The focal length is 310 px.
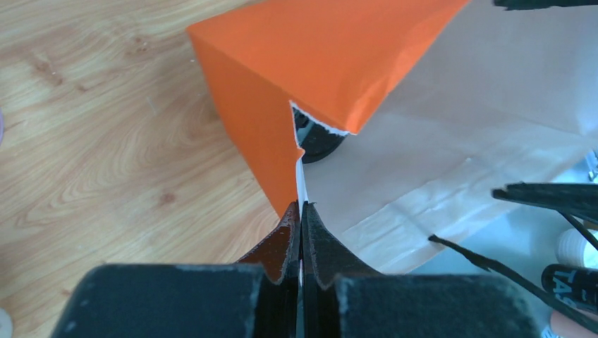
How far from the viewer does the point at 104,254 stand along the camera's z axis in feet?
1.04

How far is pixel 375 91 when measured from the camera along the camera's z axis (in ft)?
0.33

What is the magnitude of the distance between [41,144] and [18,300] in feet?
0.49

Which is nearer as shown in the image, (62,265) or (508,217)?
(62,265)

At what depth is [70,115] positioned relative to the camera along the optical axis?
307 mm

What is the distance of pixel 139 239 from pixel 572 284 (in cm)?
71.7

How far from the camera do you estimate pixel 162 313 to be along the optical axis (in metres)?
0.03

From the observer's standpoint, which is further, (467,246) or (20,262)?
(467,246)

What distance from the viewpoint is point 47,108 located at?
0.30m

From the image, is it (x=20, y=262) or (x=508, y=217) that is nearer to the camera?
(x=20, y=262)

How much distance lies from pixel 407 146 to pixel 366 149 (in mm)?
36

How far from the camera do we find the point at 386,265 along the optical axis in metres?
0.18

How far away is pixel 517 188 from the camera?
110mm

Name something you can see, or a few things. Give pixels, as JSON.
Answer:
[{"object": "orange paper bag", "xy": [318, 56]}]

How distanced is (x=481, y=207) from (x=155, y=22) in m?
0.37

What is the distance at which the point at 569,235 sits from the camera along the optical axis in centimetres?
62.1

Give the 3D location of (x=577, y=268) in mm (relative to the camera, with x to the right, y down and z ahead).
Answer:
(514, 182, 567)

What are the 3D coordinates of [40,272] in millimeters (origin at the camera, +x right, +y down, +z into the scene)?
(-259, 99, 296)
